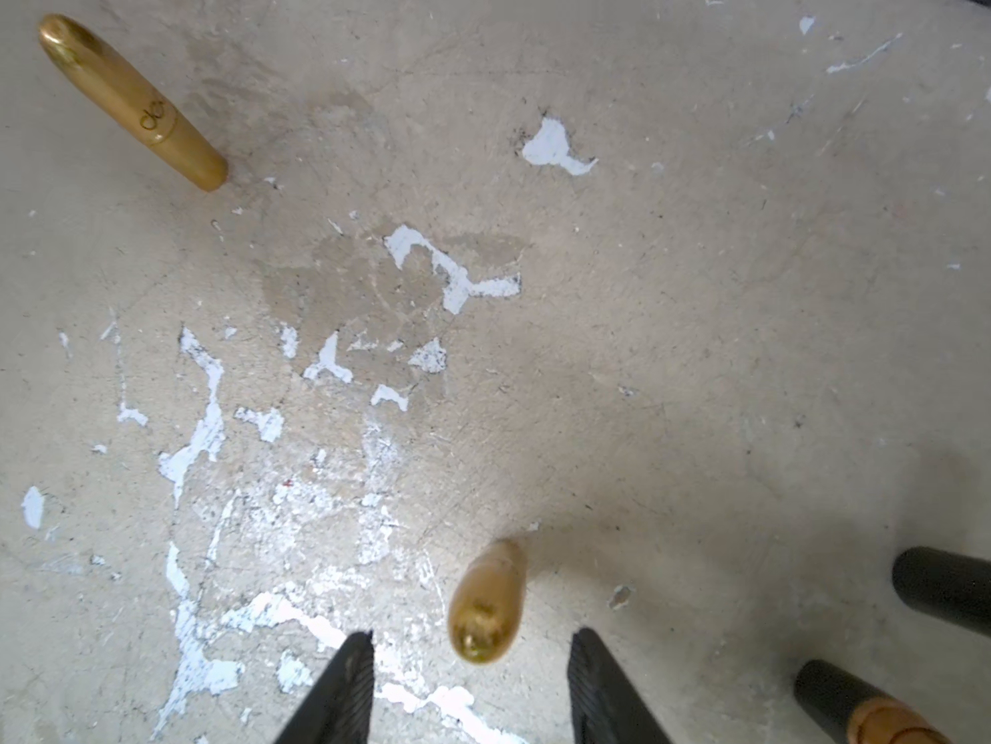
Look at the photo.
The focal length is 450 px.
To center the black cap at column 831, row 698 on the tool axis, the gripper moves 11cm to the right and 5cm down.
To touch the gold lipstick at column 486, row 606, the robot must shift its gripper 0cm to the right, 0cm up and 1cm forward.
To be level with the black cap at column 831, row 698, the gripper must still advance 2cm.
